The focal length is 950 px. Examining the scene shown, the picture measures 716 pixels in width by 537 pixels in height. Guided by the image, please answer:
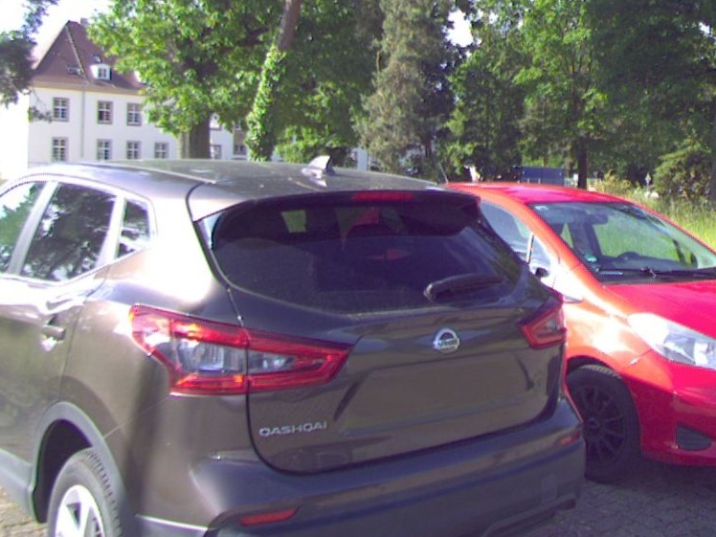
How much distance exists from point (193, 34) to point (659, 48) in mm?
16622

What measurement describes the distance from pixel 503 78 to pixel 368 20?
2933 cm

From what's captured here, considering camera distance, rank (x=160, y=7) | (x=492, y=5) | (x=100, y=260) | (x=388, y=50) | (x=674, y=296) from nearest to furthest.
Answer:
(x=100, y=260) → (x=674, y=296) → (x=388, y=50) → (x=160, y=7) → (x=492, y=5)

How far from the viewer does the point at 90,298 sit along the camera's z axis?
318 centimetres

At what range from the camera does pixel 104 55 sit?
31798 mm

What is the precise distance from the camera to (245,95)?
3006 cm

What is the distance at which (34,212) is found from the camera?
399 centimetres

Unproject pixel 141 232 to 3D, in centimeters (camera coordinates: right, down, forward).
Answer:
(-72, -12, 330)

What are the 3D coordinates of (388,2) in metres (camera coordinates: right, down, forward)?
(0.83, -6.81, 24.89)

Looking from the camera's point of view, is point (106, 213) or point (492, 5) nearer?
point (106, 213)

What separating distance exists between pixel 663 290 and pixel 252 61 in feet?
87.1

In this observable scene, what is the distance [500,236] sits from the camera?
3504 mm

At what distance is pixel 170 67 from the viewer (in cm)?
3071

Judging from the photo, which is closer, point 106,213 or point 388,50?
point 106,213

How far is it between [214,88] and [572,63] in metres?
34.1

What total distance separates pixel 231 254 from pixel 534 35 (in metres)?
50.7

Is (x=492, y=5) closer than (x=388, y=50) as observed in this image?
No

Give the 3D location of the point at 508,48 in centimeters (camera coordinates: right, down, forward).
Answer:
(973, -1361, 5960)

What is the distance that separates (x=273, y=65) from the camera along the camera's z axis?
27732mm

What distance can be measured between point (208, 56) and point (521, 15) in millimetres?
32106

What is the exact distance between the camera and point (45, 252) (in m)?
3.86

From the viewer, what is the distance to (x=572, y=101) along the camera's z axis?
55.8 m

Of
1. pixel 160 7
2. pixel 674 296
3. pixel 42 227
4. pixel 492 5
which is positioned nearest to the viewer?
pixel 42 227
